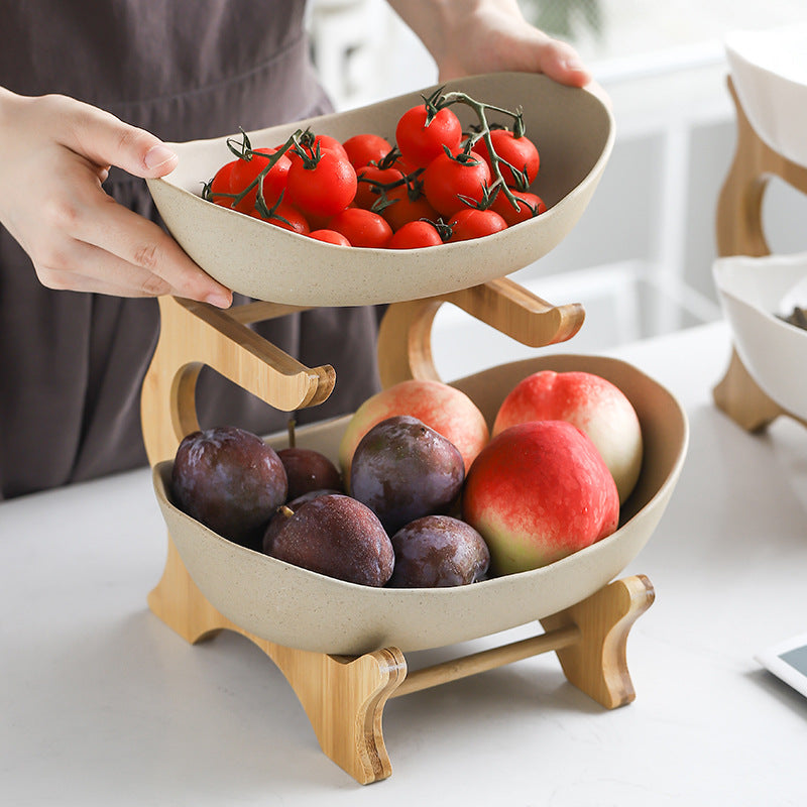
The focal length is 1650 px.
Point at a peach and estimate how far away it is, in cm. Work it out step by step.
Pixel: (539, 495)
Endpoints: (478, 532), (601, 457)
Span in the image = √((601 − 478)² + (532 − 457)²) = 144 px
Physical span ≈ 6.8 cm
Distance = focal length × physical span ÷ span in the image = 1650 × 6.8 ÷ 144 = 77.9 cm
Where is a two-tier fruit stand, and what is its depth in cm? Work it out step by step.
Pixel: (415, 285)
Endpoints: (389, 104), (389, 770)
Span in the image = 770 − 104 = 666 px
Physical span ≈ 31.5 cm
Distance = focal length × physical span ÷ span in the image = 1650 × 31.5 ÷ 666 = 78.0 cm
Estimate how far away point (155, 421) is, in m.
0.877
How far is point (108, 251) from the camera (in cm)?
81.4
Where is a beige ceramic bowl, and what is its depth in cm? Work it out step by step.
Pixel: (432, 609)
Endpoints: (218, 609), (678, 472)
Span in the image = √((678 − 218)² + (609 − 472)²) = 480 px
Physical span ≈ 22.2 cm
Distance = focal length × physical span ÷ span in the image = 1650 × 22.2 ÷ 480 = 76.3 cm
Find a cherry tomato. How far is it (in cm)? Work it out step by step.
Pixel: (455, 182)
Endpoints: (426, 196), (487, 166)
Span in the image = √((487 − 426)² + (196 − 166)²) = 68 px
Physical span ≈ 3.3 cm
Distance = focal length × physical span ÷ span in the image = 1650 × 3.3 ÷ 68 = 80.1 cm
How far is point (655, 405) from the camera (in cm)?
87.8
